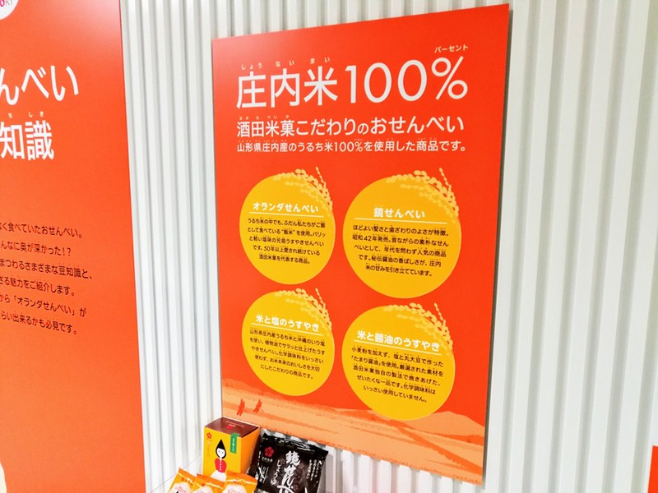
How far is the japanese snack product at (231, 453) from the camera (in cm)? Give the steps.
Endpoints: (222, 417), (222, 481)
Physical size ≈ 17.5 cm
Apparent size = 481 - 417 = 64 px
Focal length ≈ 510 px
Distance = focal length × physical size / apparent size = 510 × 17.5 / 64 = 139.5 cm
